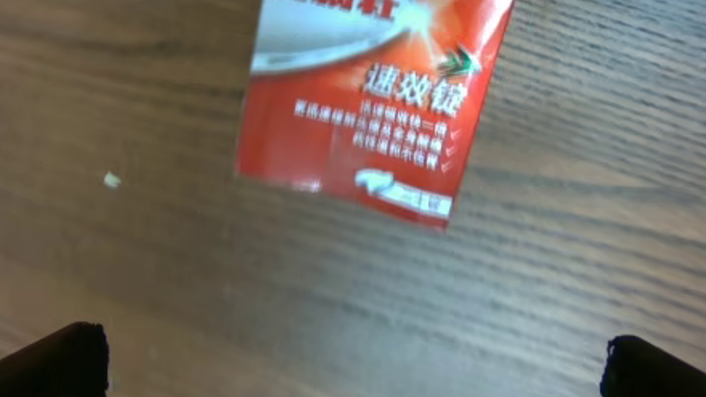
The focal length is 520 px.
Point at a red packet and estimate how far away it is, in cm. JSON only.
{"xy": [384, 55], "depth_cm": 15.1}
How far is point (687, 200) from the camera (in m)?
0.172
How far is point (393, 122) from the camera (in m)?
0.156
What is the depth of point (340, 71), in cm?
15.5
